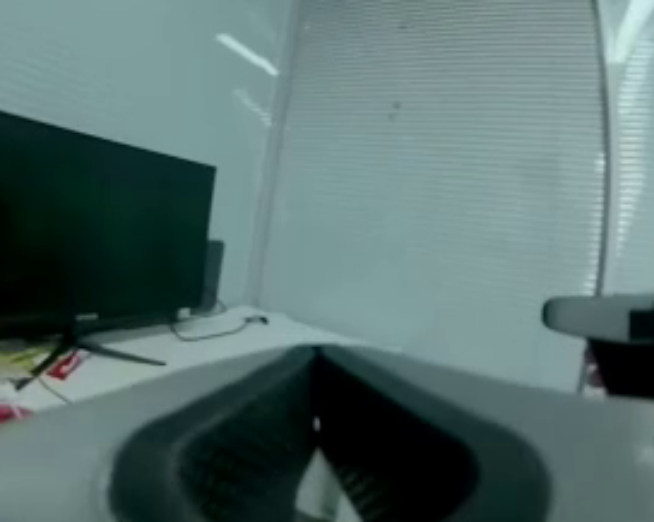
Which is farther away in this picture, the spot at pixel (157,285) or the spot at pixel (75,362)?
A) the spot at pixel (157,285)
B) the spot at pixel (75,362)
A
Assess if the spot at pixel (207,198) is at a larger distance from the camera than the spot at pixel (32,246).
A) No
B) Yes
B
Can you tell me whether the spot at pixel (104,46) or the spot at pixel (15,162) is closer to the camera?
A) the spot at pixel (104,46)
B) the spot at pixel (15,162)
B
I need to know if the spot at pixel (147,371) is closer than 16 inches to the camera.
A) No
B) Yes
A
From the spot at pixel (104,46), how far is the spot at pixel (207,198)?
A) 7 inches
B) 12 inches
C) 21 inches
C
